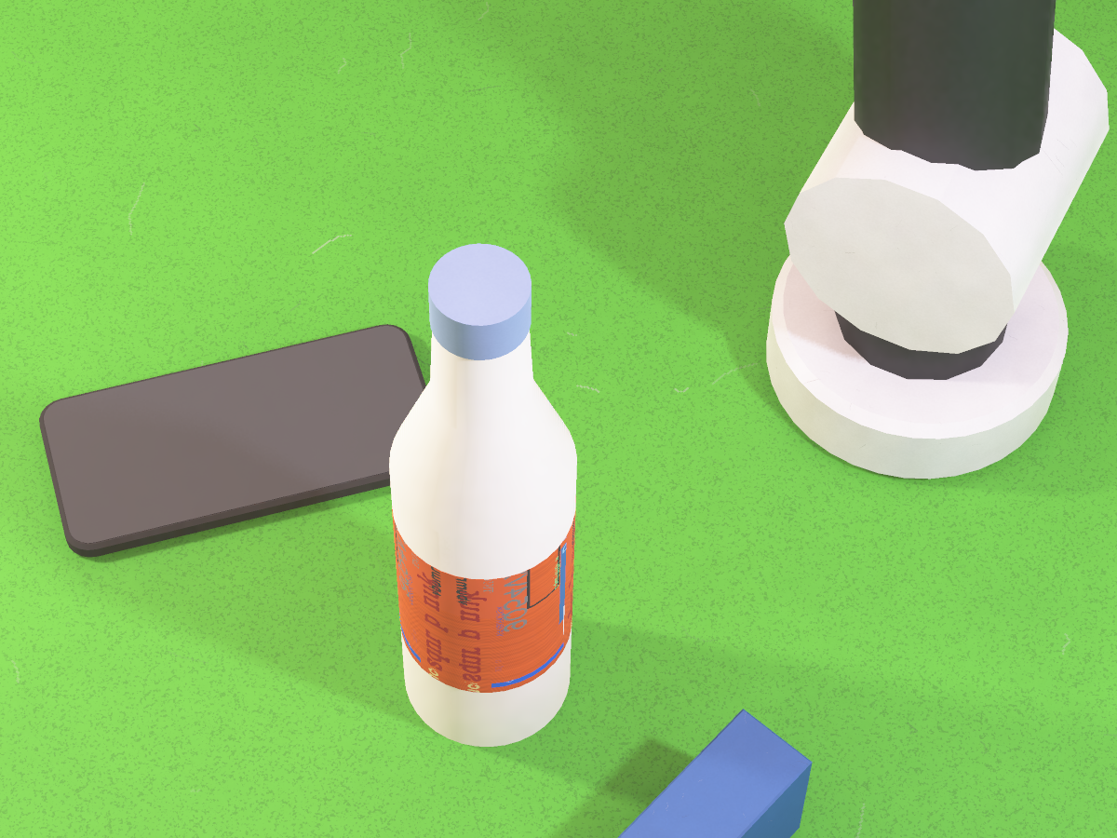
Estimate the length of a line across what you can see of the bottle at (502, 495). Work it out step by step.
Real size ~ 5.8 cm
Edge pixels: (391, 495), (575, 495)
Size in the image = 575 - 391 = 184 px
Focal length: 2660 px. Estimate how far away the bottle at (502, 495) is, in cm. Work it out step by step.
Distance from the camera = focal length * real size / size in the image = 2660 * 5.8 / 184 = 83.8 cm
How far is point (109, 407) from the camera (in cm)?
101.8
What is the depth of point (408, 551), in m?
0.86
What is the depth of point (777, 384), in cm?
102.5
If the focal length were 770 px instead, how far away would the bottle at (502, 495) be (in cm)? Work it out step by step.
Distance from the camera = focal length * real size / size in the image = 770 * 5.8 / 184 = 24.3 cm
